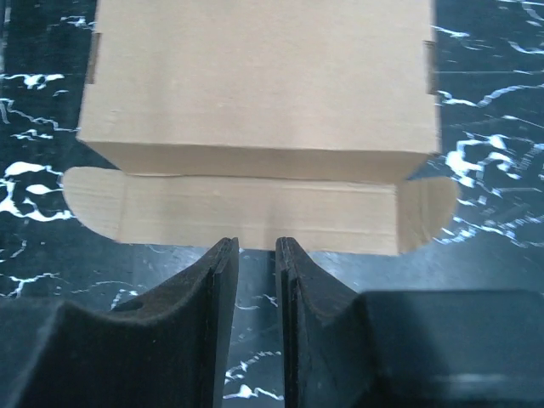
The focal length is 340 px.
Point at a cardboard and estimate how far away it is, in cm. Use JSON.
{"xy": [290, 110], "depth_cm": 17.0}
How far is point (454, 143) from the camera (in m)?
0.219
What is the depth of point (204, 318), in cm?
9.3
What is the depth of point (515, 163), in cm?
21.6
